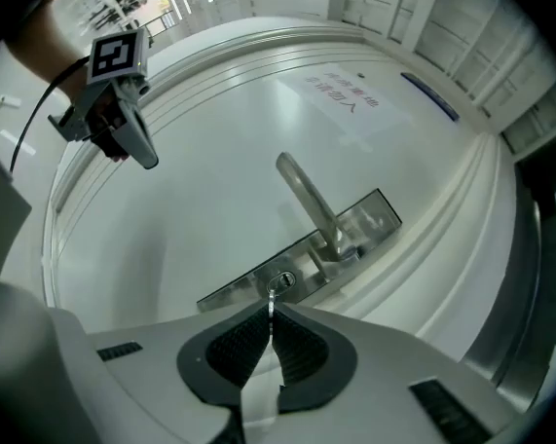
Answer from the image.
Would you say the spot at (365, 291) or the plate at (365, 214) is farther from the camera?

the plate at (365, 214)

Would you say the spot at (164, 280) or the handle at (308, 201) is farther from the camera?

the spot at (164, 280)

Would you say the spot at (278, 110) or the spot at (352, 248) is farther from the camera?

the spot at (278, 110)

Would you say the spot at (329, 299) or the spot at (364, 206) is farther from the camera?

the spot at (364, 206)

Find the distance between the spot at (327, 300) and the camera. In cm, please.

approximately 16.6 cm

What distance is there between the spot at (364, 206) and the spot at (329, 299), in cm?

approximately 14.4 cm

